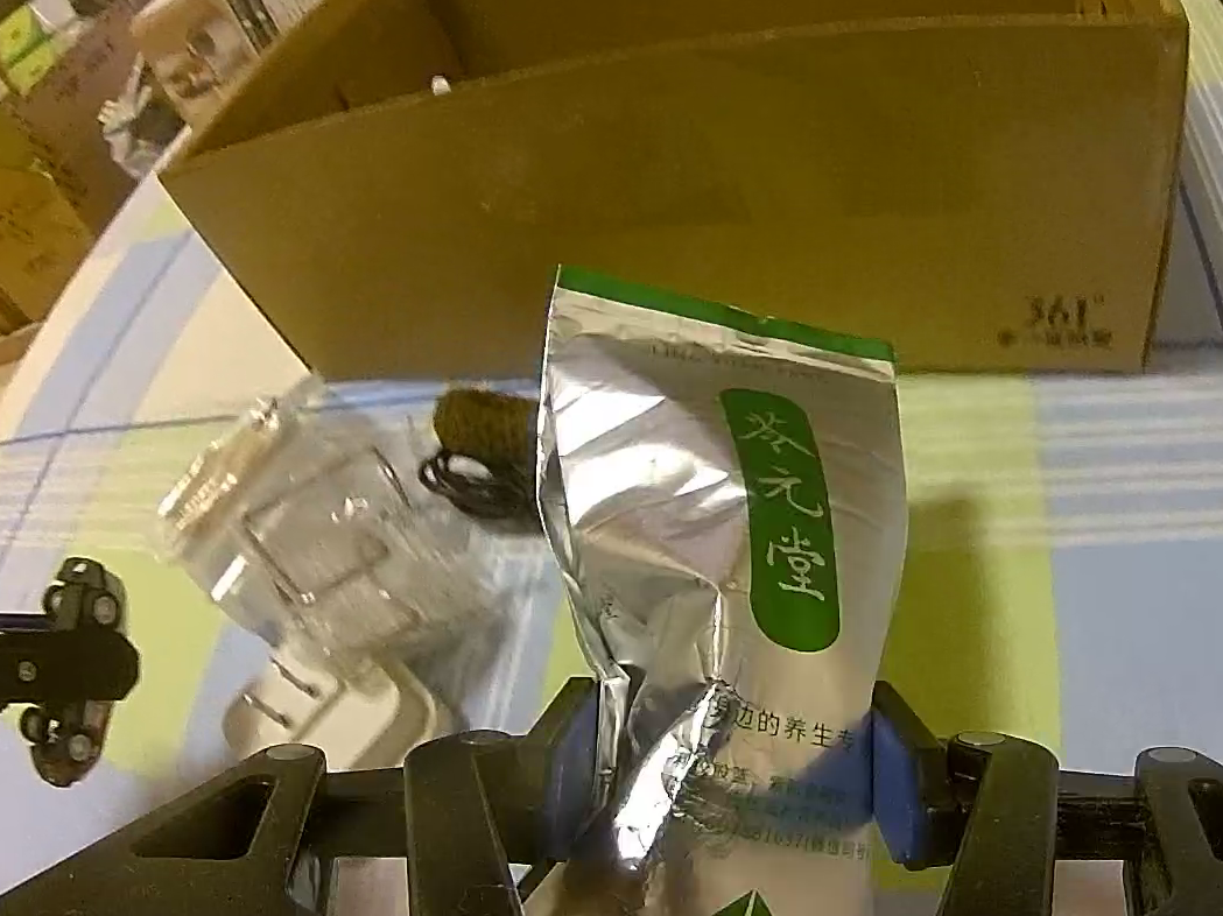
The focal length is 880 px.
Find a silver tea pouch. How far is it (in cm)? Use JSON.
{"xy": [718, 526], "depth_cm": 13.2}
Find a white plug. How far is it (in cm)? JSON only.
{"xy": [323, 712], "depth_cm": 22.6}
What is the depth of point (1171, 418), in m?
0.252
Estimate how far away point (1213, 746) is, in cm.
19.4
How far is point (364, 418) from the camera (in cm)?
33.9
